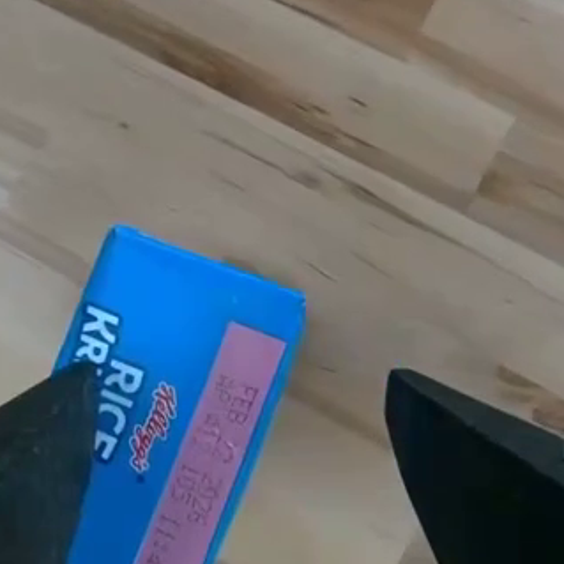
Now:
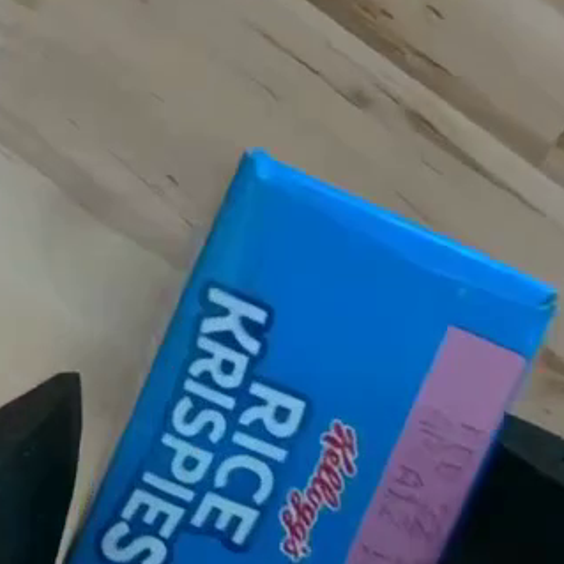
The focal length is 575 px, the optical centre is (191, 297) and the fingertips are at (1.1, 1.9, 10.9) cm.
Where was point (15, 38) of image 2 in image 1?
[30, 172]
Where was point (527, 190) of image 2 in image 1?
[458, 233]
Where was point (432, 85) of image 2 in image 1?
[365, 161]
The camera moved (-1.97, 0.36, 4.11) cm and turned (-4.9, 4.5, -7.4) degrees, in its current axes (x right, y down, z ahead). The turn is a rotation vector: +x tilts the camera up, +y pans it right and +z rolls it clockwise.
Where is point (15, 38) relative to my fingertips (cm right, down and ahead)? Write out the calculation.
In image 1: (30, 172)
Lens distortion: small
With the camera's turn undone = (30, 172) rotated by (4.9, -4.5, 7.4) degrees = (-3, 92)
Disparity in y = 92 - 38 = 54 px
Pixels from centre = 92 - 297 = -205 px
Depth = (focal length × move down - pixels from centre × move ahead) / disparity = (575 × 0.36 - (-205) × 4.11) / 54 = (207 - (-842.55)) / 54 = 1049.55 / 54 = 19.4 cm
Right of the camera = (x - centre x) × depth / focal length = (15 - 191) × 19.4 / 575 = -5.9 cm
Down from the camera = (y - centre y) × depth / focal length = (38 - 297) × 19.4 / 575 = -8.7 cm
From the fingertips = (right, down, depth) - fingertips = (-5.9, -8.7, 19.4) - (1.1, 1.9, 10.9) = (-7.0, -10.6, 8.5) cm
Would closing now pinch that exact spot? no
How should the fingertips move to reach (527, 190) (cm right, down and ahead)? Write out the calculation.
In image 1: (458, 233)
Lens distortion: small
With the camera's turn undone = (458, 233) rotated by (4.9, -4.5, 7.4) degrees = (416, 217)
Disparity in x = 416 - 527 = -111 px
Pixels from centre = 416 - 191 = 225 px
Depth = (focal length × move right - pixels from centre × move ahead) / disparity = (575 × (-1.97) - 225 × 4.11) / (-111) = (-1132.75 - 924.75) / (-111) = -2057.5 / (-111) = 18.5 cm
Right of the camera = (x - centre x) × depth / focal length = (527 - 191) × 18.5 / 575 = 10.8 cm
Down from the camera = (y - centre y) × depth / focal length = (190 - 297) × 18.5 / 575 = -3.4 cm
From the fingertips = (right, down, depth) - fingertips = (10.8, -3.4, 18.5) - (1.1, 1.9, 10.9) = (9.7, -5.3, 7.6) cm
Would closing now pinch that exact spot? no
